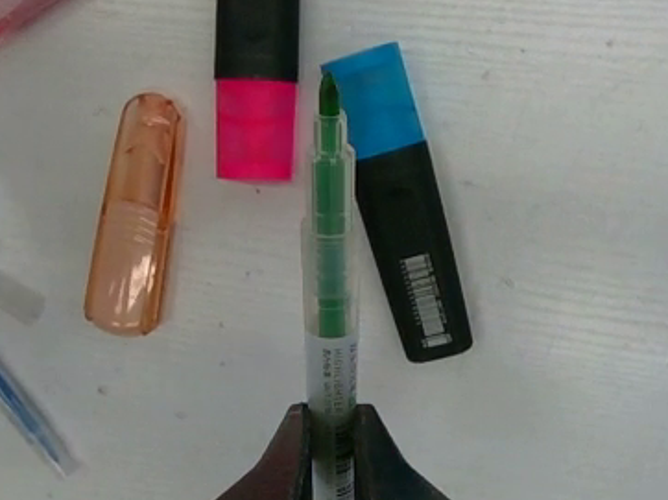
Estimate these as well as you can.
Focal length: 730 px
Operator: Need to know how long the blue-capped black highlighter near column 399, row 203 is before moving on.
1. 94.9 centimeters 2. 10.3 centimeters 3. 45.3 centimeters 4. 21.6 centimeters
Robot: 2.
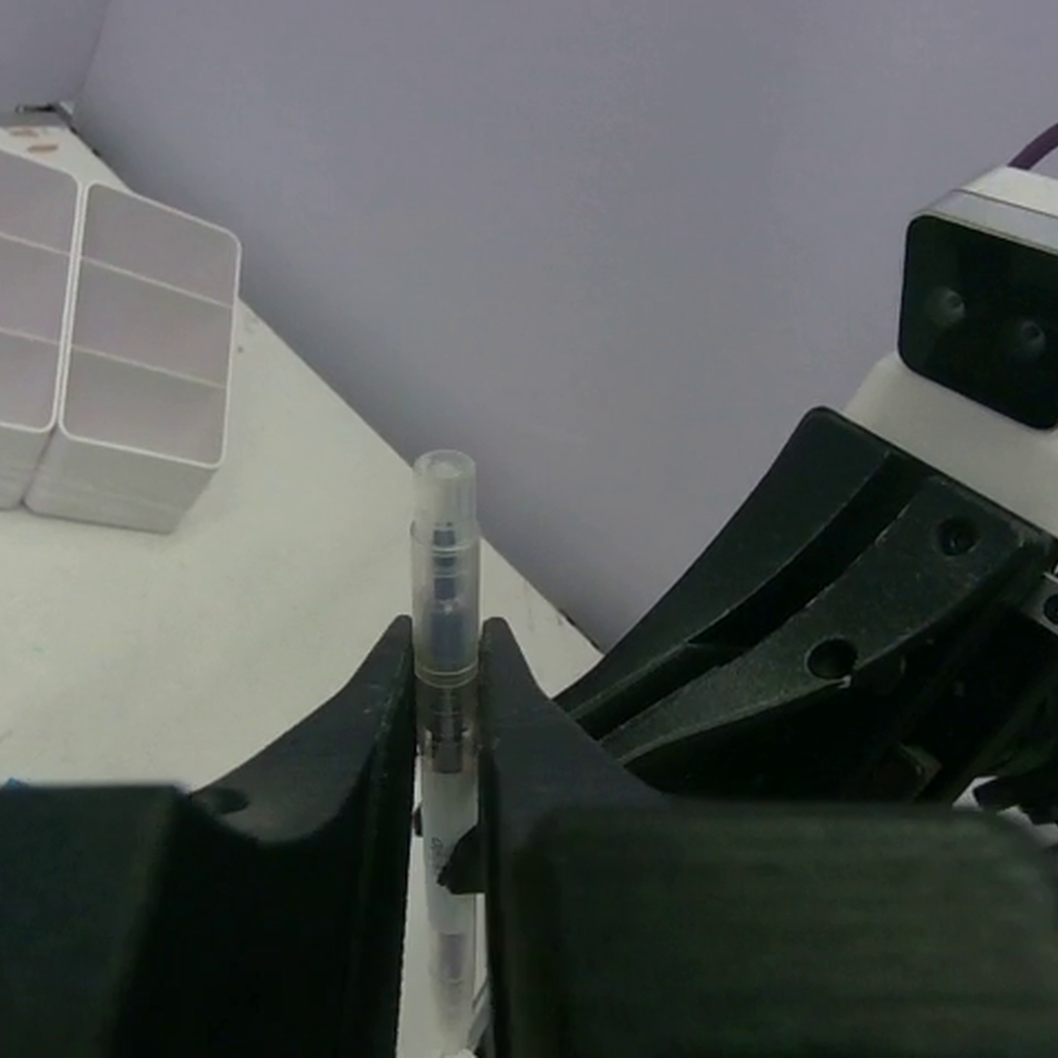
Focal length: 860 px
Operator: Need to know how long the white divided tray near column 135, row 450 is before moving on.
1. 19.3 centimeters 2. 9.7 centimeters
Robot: 1.
